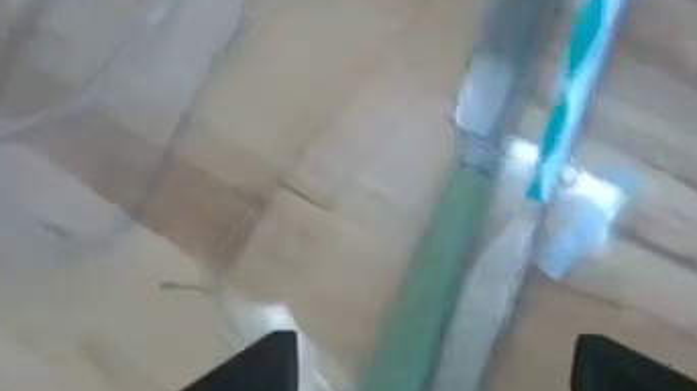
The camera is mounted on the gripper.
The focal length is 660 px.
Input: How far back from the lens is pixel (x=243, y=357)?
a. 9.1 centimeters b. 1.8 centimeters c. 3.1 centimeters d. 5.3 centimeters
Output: a
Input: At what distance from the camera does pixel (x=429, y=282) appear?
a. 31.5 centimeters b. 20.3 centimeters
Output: b
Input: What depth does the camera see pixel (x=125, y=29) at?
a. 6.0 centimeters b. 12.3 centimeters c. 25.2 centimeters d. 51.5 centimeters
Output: c
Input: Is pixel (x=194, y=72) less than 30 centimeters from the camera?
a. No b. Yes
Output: b
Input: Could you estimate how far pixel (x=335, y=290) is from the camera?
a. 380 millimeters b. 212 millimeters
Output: b
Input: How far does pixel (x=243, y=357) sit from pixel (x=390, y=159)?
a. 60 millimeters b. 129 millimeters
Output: b
